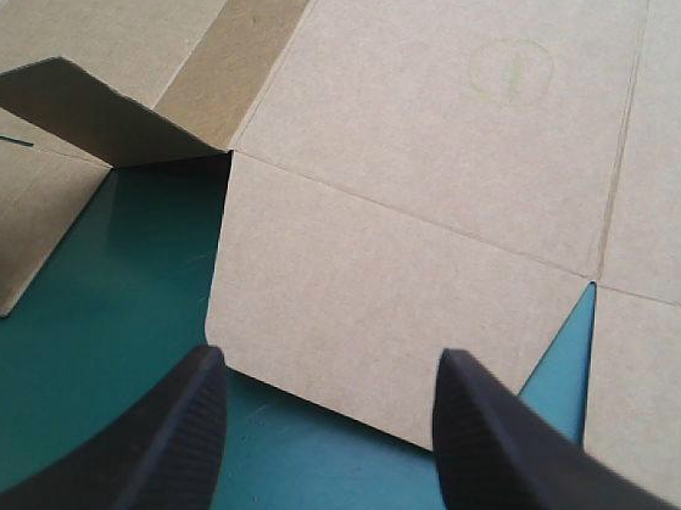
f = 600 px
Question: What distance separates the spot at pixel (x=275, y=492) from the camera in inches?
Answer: 9.6

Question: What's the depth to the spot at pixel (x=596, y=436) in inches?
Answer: 9.4

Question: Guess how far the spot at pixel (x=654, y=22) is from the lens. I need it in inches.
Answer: 13.8

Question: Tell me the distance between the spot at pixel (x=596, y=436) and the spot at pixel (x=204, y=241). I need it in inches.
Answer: 7.9

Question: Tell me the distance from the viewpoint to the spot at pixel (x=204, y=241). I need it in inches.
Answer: 12.3

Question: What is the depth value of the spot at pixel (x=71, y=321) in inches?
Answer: 11.7

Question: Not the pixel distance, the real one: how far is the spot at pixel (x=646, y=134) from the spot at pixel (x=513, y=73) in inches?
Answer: 2.9

